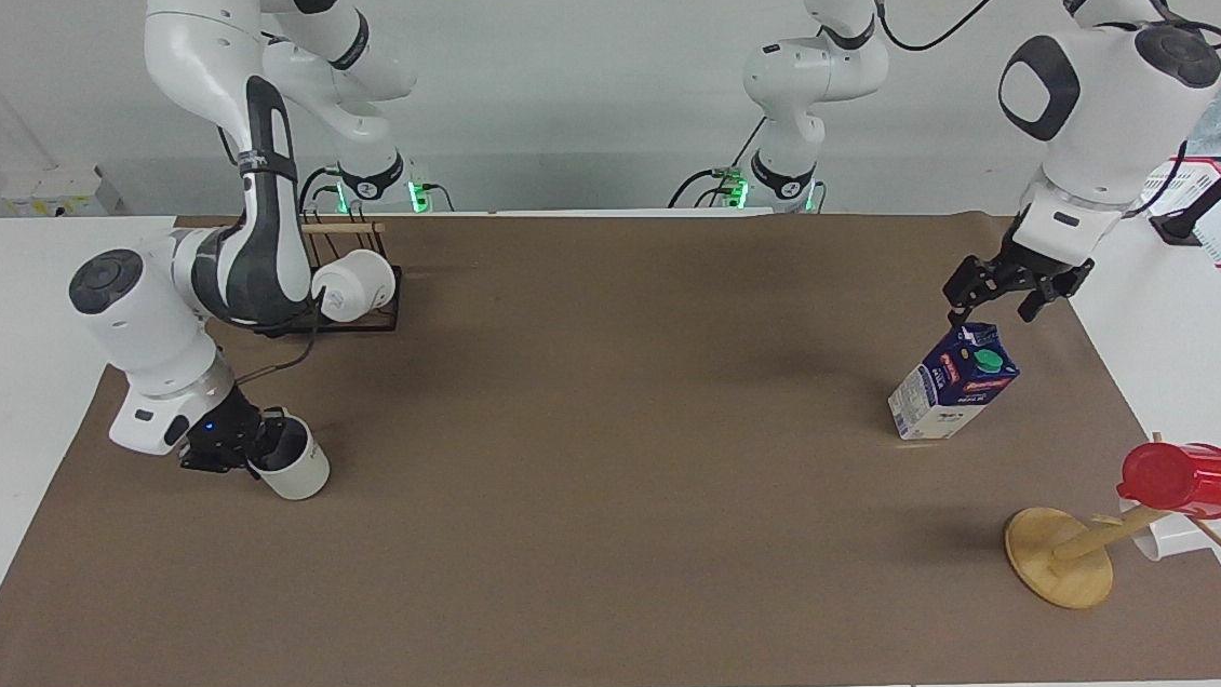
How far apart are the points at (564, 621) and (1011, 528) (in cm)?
61.9
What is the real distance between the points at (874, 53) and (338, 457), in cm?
106.6
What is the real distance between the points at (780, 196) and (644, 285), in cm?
38.4
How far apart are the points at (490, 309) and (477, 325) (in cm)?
3.7
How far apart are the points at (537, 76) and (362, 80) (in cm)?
70.6
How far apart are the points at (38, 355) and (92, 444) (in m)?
0.215
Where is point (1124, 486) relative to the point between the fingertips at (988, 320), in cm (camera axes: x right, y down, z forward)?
6.1, 17.7, -13.0
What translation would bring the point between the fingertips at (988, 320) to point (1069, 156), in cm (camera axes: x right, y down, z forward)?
-4.1, -14.8, -19.2
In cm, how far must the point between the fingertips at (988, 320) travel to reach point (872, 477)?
26.8
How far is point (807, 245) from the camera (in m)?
1.207
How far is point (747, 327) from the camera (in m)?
1.105
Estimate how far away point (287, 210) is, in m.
0.706
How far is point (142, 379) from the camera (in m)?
0.663
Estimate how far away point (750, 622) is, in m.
0.830
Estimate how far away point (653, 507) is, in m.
0.917
